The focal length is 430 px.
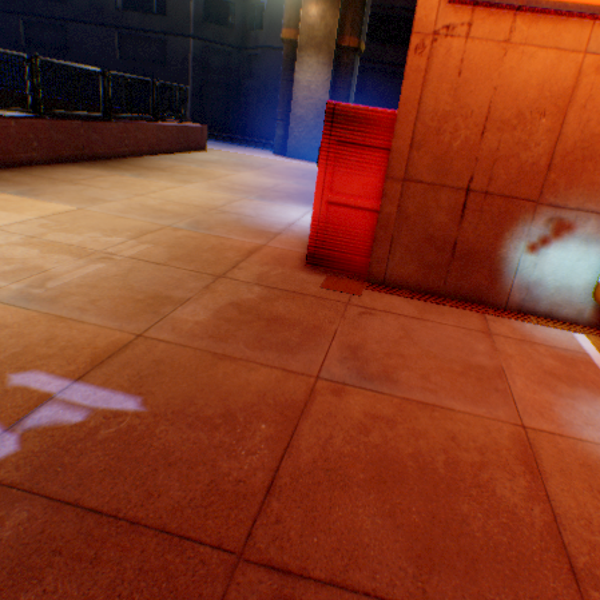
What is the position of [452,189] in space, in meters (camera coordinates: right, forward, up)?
(1.73, 4.66, 1.26)

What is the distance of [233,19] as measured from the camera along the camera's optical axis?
1146 inches

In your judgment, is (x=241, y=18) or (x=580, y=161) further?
(x=241, y=18)

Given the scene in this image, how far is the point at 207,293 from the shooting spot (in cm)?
449

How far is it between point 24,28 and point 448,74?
38397 mm

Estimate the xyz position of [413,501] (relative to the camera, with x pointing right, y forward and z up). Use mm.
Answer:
(618, 2310, -1079)

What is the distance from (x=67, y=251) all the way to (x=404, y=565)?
4.76 metres

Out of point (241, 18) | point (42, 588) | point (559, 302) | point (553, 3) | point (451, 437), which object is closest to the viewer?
point (42, 588)

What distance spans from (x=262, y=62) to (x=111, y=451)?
30.4 m

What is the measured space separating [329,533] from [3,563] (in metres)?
1.35

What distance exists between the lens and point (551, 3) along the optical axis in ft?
12.0

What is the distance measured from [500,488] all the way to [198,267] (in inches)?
151

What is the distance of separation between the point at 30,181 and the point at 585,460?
30.5ft

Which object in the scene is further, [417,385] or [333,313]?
[333,313]

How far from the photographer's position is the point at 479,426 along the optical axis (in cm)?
294

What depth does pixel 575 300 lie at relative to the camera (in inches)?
187

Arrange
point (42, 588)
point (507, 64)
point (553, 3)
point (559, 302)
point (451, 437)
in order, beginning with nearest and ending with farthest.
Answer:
1. point (42, 588)
2. point (451, 437)
3. point (553, 3)
4. point (507, 64)
5. point (559, 302)

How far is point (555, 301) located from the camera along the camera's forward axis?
4.80m

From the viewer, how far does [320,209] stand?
5.32 metres

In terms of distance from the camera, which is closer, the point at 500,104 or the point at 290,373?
the point at 290,373

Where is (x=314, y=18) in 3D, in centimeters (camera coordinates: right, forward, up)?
(60, 1598, 1089)

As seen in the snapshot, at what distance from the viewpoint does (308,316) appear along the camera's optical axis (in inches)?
168

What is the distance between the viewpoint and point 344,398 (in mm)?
3081
